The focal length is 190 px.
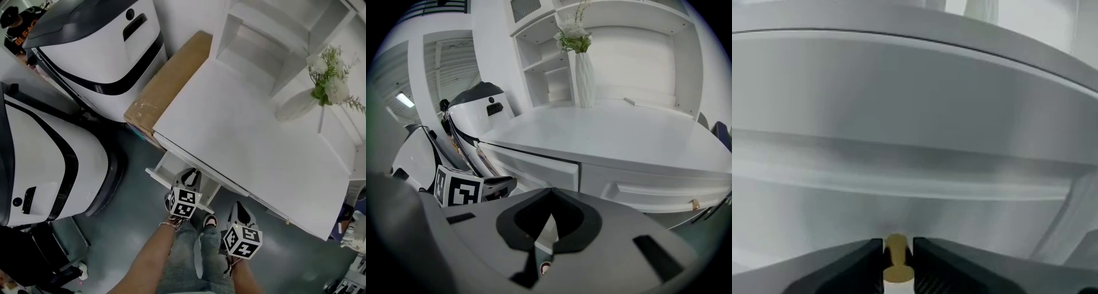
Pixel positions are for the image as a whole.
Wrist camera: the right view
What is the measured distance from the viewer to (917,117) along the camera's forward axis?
0.277 feet

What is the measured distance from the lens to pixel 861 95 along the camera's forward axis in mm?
77

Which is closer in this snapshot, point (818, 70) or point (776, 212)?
point (818, 70)

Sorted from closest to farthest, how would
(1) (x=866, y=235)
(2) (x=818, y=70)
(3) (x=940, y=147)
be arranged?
(2) (x=818, y=70)
(3) (x=940, y=147)
(1) (x=866, y=235)

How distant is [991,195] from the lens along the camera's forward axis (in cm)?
11.0

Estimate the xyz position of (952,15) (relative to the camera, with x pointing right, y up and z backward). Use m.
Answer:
(0.020, 0.066, -0.084)

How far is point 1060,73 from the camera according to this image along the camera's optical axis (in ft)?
0.332

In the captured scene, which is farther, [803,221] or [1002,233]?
[1002,233]

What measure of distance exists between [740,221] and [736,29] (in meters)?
0.121

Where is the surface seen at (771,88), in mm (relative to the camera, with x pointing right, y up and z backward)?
(-64, 26, -70)

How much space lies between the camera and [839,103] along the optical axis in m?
0.077

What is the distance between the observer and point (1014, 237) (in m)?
0.130

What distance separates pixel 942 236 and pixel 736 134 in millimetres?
140

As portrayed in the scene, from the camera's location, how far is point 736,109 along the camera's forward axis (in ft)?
0.227

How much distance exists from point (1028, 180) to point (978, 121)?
0.189 feet

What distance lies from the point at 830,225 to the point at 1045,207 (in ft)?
0.486

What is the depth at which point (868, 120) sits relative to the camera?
82 mm
